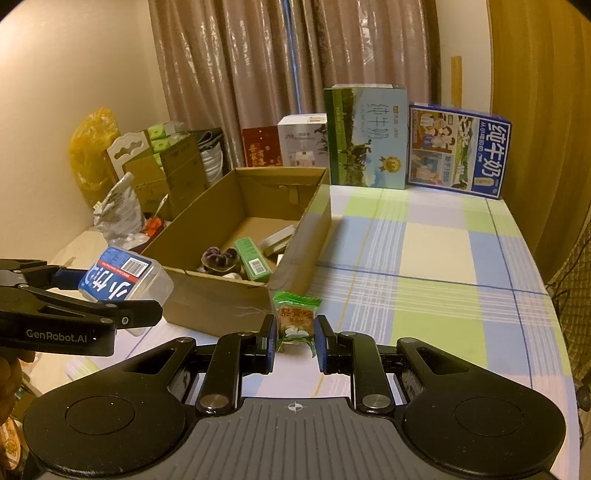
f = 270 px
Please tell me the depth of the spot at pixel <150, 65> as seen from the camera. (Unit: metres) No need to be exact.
1.51

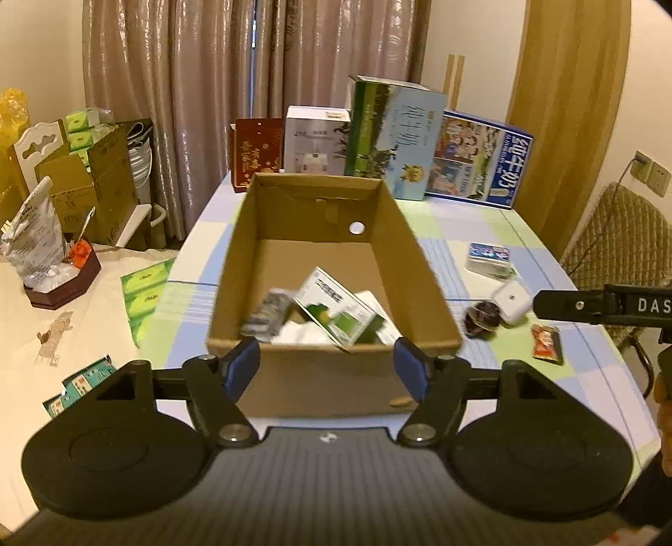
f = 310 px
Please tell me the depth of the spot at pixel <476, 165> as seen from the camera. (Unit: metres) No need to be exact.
0.70

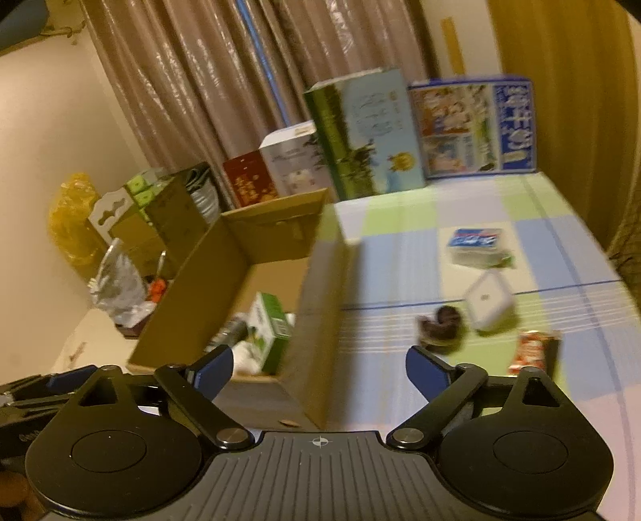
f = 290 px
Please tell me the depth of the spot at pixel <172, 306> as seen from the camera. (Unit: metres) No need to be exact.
0.39

